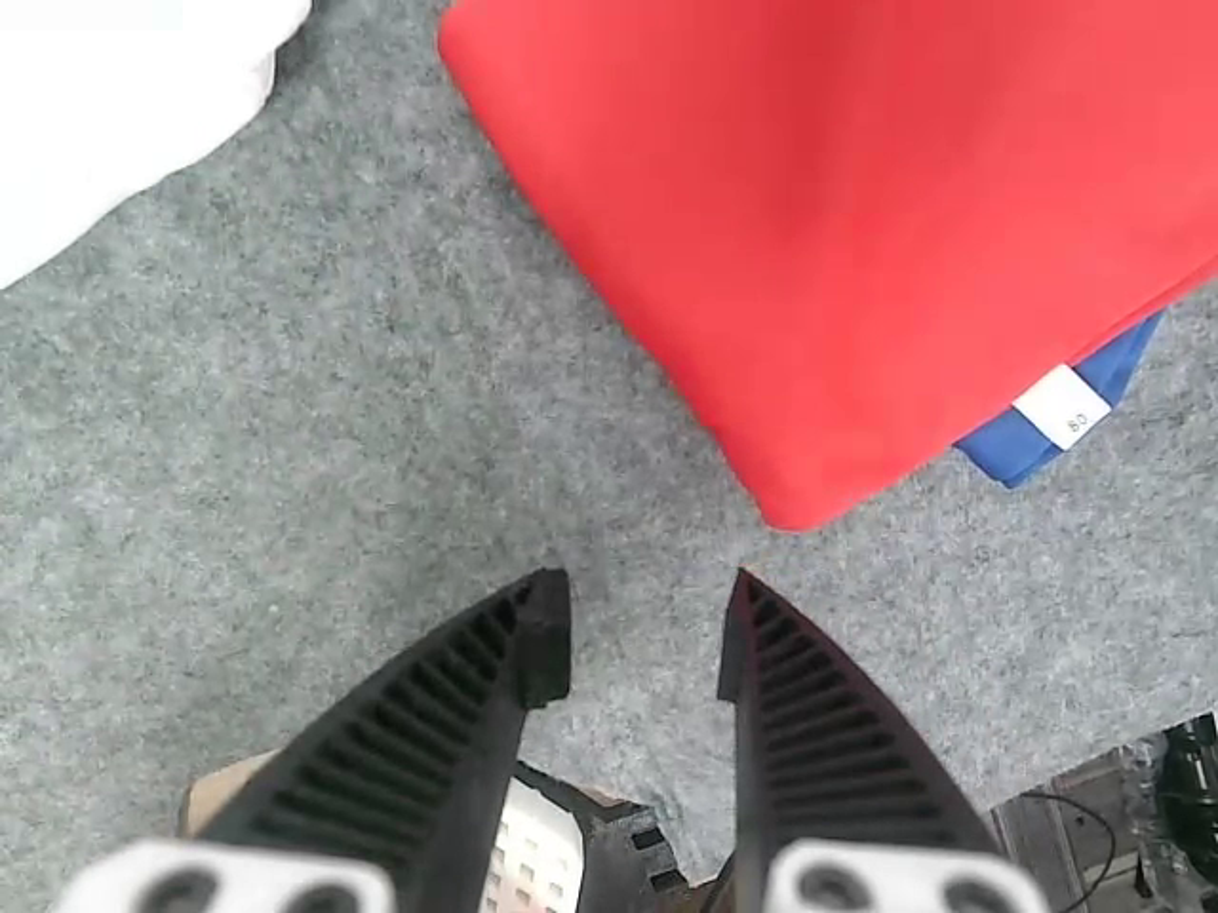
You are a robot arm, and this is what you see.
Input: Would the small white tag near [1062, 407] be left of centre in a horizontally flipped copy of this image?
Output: Yes.
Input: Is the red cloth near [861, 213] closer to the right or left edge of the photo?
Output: Right.
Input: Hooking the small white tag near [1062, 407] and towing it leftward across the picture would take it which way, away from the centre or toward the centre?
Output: Toward the centre.
